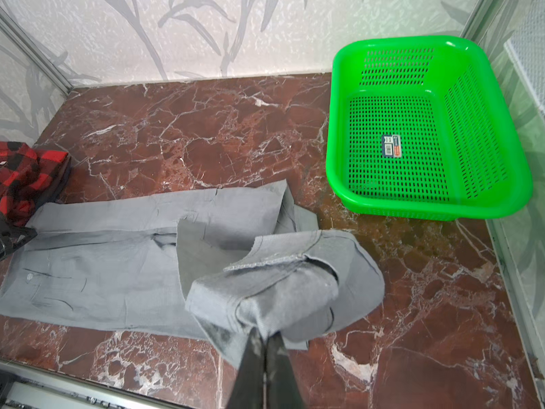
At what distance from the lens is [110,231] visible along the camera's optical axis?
0.476m

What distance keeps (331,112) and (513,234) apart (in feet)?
1.128

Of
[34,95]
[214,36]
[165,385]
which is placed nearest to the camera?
[165,385]

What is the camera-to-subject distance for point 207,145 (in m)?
0.558

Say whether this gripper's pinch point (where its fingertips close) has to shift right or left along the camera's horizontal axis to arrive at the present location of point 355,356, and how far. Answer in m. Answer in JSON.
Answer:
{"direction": "right", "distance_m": 0.125}

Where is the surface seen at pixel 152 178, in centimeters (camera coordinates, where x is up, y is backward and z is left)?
(5.8, -53.4, 28.7)

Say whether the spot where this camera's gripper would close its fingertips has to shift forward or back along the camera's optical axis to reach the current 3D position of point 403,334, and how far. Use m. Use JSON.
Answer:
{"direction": "forward", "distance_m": 0.251}

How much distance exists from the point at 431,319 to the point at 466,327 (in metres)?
0.044

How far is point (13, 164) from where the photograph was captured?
494mm

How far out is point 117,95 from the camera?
0.702 m

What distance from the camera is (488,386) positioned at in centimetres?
30.9

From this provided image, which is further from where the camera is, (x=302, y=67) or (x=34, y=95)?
(x=34, y=95)

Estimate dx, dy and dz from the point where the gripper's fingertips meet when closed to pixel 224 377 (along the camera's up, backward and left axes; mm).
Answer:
(-194, -249, 67)

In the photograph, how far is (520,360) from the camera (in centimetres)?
31.8

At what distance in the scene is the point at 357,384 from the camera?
12.70 inches

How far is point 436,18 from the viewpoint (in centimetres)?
53.6

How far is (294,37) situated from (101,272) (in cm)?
67.6

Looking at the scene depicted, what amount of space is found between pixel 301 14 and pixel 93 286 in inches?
28.21

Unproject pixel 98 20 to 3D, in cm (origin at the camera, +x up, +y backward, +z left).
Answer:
(47.1, -60.7, 47.5)

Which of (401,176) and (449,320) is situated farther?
(401,176)

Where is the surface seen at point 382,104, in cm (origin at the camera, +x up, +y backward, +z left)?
(21.3, -54.0, -25.0)

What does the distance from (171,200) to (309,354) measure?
1.248 ft

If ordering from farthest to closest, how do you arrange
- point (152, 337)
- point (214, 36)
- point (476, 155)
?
point (214, 36) → point (476, 155) → point (152, 337)

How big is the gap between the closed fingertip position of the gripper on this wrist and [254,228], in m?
0.335

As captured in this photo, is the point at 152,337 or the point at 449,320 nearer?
the point at 449,320

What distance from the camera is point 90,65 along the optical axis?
2.377 ft

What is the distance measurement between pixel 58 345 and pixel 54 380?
51 millimetres
